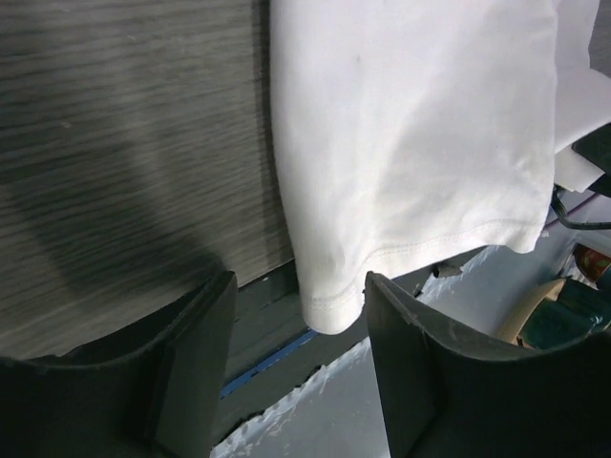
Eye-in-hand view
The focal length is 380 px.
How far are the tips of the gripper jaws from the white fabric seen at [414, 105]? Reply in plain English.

Straight-line range from the fingertips to the white fabric seen at [414, 105]: 8.9 cm.

